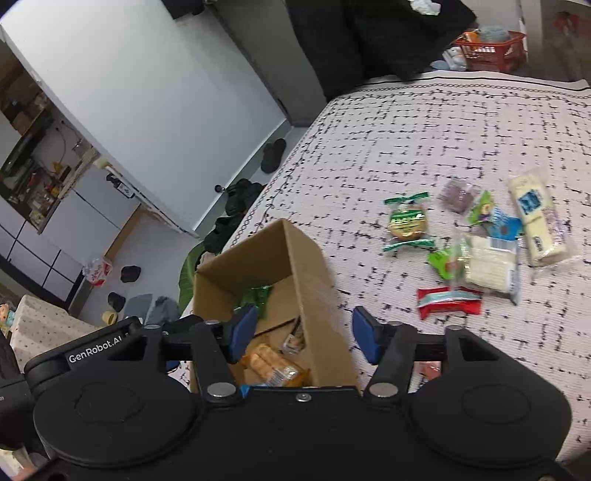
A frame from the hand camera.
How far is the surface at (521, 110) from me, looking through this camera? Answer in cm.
31
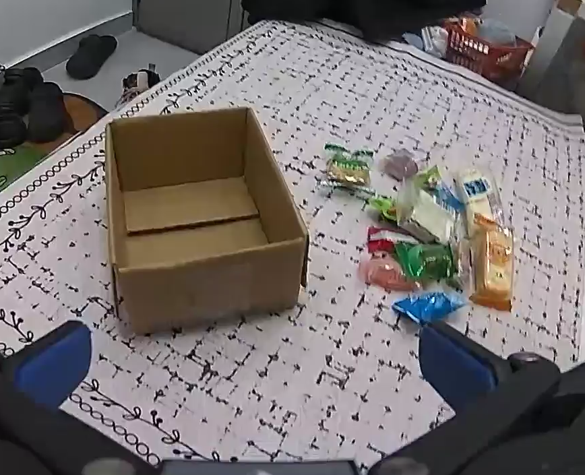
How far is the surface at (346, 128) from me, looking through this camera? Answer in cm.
67
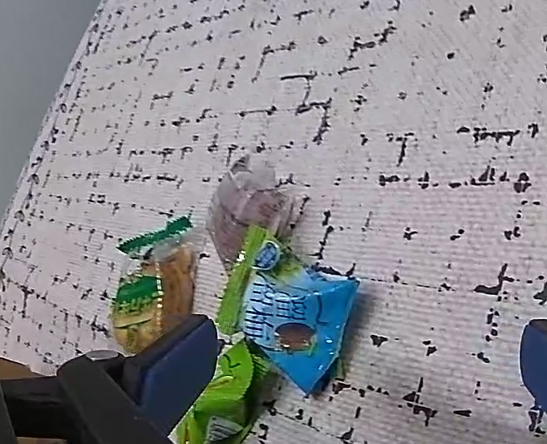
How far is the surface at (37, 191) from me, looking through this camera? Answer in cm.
50
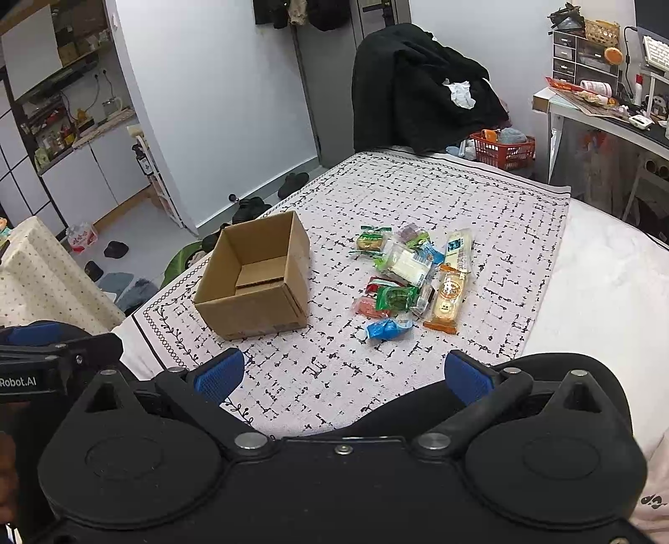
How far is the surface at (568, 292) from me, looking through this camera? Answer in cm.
42
